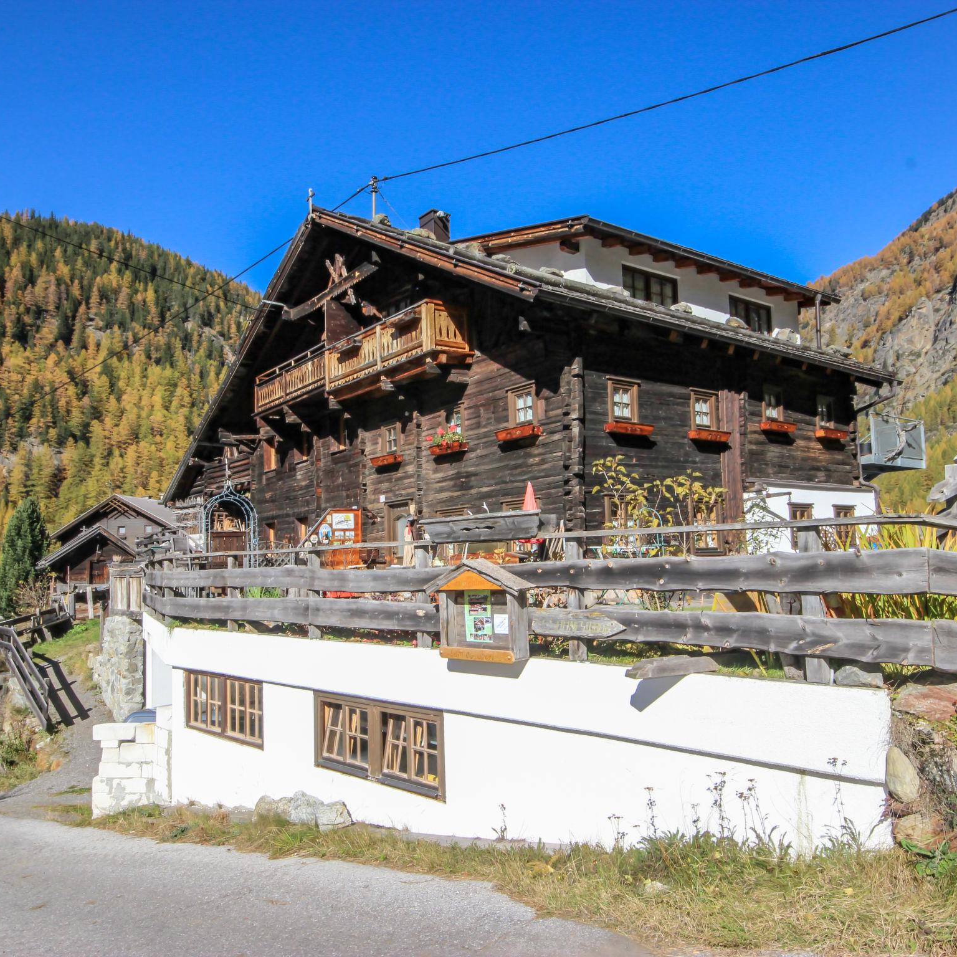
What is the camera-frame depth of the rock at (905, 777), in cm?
562.1
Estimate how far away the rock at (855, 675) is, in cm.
604.7
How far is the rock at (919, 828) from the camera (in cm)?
555.1
